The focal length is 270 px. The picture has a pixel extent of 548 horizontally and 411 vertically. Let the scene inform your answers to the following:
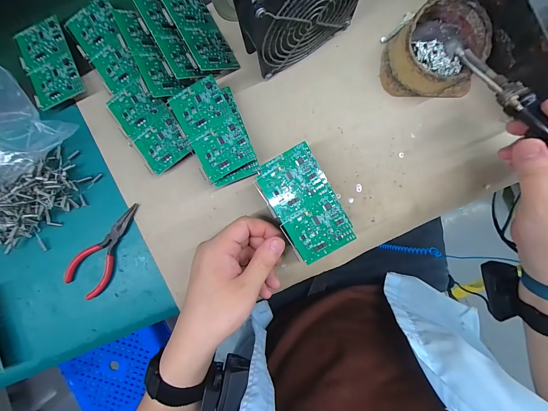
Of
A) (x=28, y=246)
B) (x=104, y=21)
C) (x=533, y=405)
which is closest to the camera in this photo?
(x=533, y=405)

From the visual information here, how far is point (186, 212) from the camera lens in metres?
0.322

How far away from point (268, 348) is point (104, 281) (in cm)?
22.4

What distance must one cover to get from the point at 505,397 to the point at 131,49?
0.472 meters

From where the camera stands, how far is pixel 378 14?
309 millimetres

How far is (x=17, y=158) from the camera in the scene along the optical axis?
0.277 metres

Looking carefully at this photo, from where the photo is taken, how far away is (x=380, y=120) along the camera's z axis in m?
0.314

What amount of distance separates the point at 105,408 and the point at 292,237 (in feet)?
2.525

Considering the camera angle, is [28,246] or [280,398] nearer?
[280,398]

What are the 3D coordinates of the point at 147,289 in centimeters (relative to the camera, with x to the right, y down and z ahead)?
(-15.7, 10.5, 33.0)

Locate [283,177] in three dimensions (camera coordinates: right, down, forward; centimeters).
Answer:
(0.9, -2.8, 27.0)

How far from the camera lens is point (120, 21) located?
0.921 feet

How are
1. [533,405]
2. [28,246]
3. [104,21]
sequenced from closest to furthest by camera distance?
[533,405] < [104,21] < [28,246]

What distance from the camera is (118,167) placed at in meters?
0.325

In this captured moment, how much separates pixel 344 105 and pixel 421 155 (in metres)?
0.105

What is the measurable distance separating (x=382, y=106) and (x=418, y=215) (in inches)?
5.31

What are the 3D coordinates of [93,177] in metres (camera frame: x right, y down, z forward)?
(-0.220, -0.034, 0.325)

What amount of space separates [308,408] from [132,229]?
0.272 meters

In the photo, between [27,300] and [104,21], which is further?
[27,300]

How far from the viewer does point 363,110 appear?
316 mm

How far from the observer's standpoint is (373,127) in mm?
315

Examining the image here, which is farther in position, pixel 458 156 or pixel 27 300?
pixel 27 300

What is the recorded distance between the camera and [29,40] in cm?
30.9
